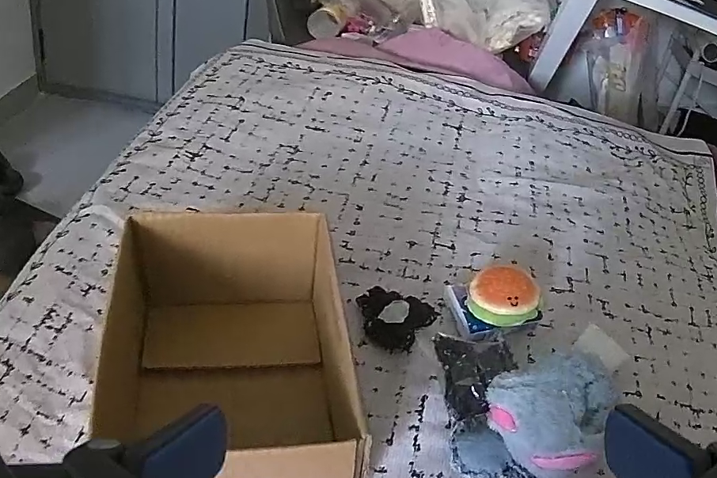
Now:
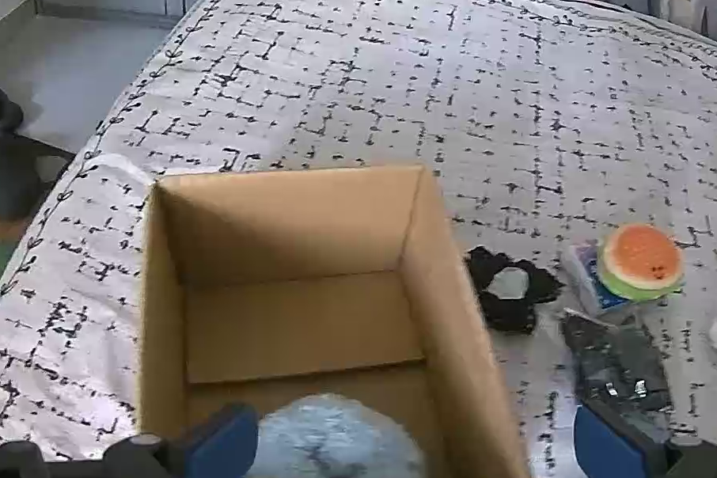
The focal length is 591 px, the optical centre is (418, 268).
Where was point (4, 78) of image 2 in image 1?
[8, 147]
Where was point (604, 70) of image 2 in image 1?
[514, 153]
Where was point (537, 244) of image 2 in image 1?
[427, 287]
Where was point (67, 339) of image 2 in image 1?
[55, 334]
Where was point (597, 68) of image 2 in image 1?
[508, 151]
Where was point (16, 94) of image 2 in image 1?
[18, 163]
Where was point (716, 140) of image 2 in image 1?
[609, 207]
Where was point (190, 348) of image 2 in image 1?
[146, 346]
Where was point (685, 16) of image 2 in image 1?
[619, 105]
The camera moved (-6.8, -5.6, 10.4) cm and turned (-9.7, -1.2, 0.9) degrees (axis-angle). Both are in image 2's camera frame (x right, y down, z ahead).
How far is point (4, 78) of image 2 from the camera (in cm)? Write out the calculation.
In image 1: (8, 147)
Lens distortion: too large to triangulate
Depth by eye ≈ 113.7 cm
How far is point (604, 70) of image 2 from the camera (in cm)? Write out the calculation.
In image 1: (514, 153)
Lens distortion: too large to triangulate
Depth by eye ≈ 59.8 cm
